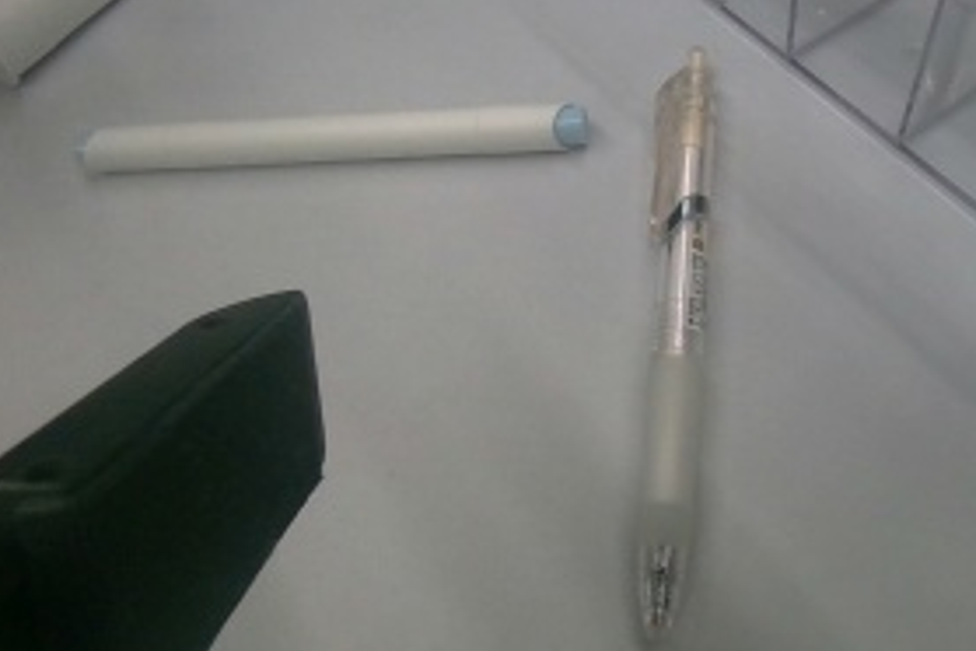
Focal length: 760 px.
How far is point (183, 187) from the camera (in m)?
0.21
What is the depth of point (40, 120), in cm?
23.6
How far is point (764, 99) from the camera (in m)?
0.21
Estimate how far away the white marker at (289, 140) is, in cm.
21.6
